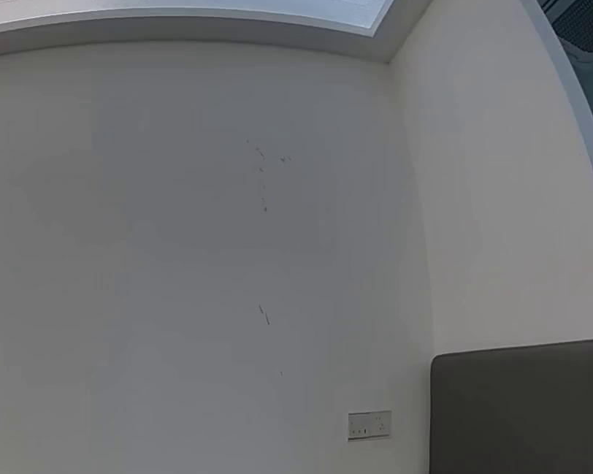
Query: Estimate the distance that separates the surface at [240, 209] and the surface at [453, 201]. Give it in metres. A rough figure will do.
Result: 0.8
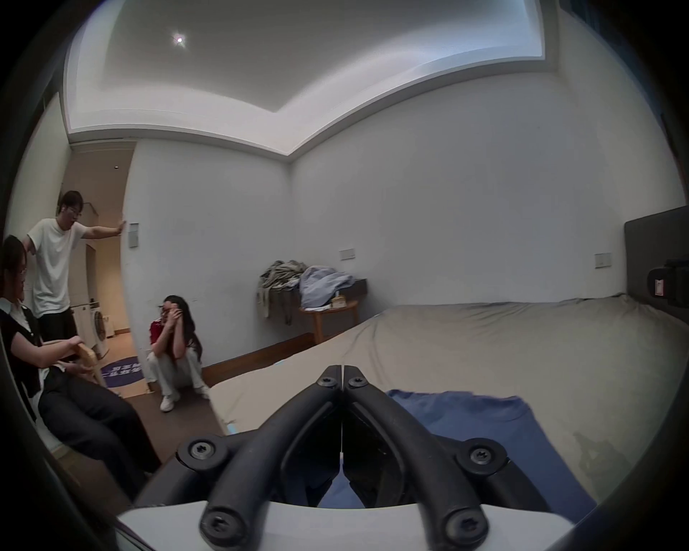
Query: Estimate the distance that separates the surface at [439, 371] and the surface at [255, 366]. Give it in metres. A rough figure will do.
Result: 1.8
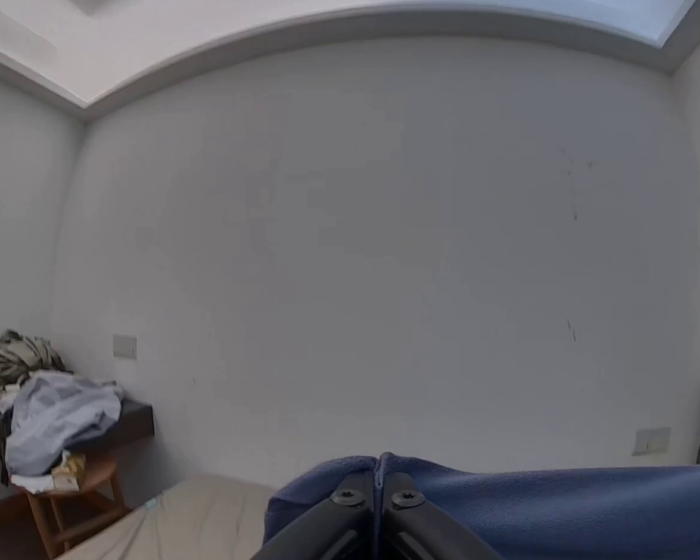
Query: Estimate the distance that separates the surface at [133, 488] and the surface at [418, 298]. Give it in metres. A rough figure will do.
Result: 1.7
